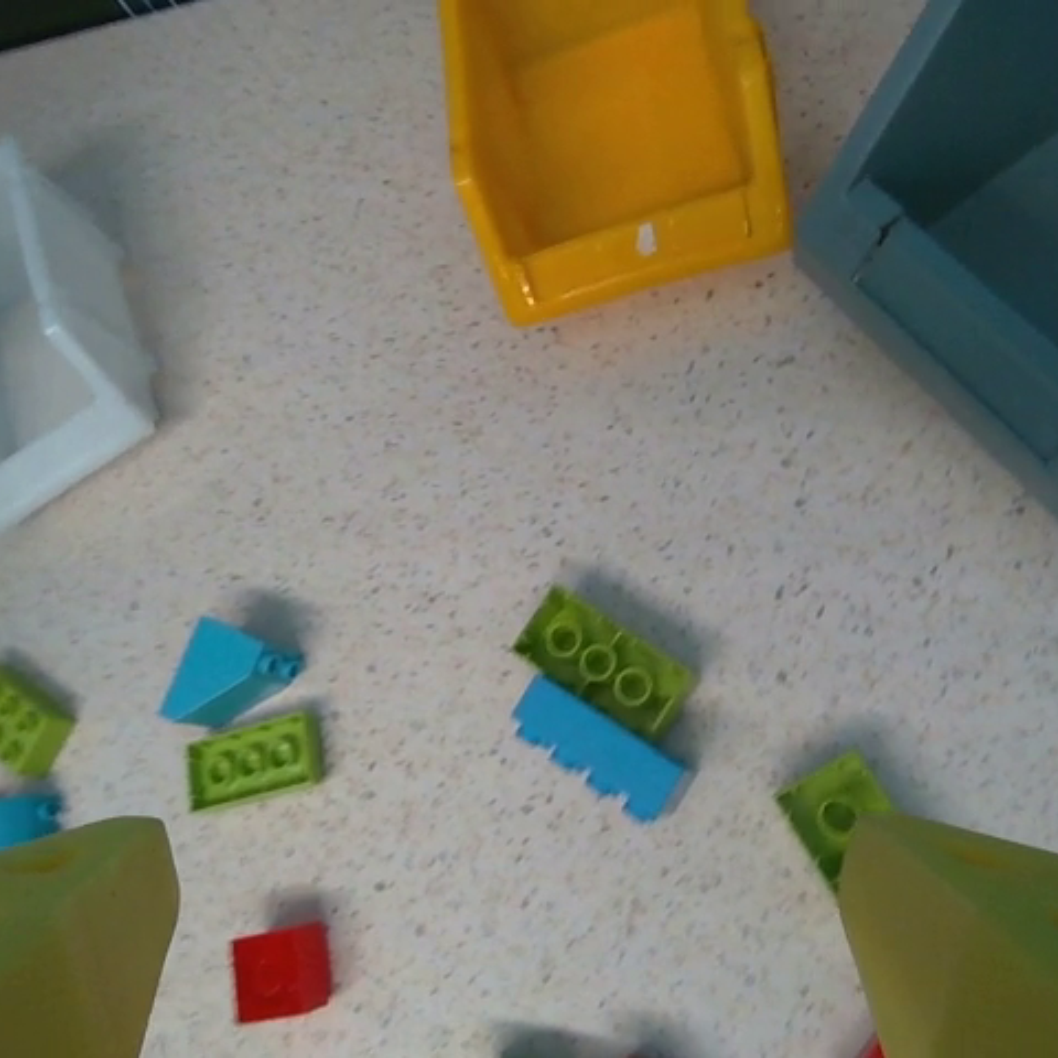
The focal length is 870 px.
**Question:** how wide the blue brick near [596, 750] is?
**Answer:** 0.8 inches.

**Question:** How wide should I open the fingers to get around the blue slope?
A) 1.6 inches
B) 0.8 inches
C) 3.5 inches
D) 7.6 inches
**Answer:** A) 1.6 inches

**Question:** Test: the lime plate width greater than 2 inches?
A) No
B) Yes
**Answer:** A) No

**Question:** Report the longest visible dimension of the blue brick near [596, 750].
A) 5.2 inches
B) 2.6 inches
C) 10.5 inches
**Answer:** B) 2.6 inches

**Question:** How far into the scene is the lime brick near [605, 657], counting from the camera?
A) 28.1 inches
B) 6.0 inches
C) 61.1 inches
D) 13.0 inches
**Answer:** D) 13.0 inches

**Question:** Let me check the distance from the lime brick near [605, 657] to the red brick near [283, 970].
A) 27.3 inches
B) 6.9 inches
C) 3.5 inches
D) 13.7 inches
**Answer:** B) 6.9 inches

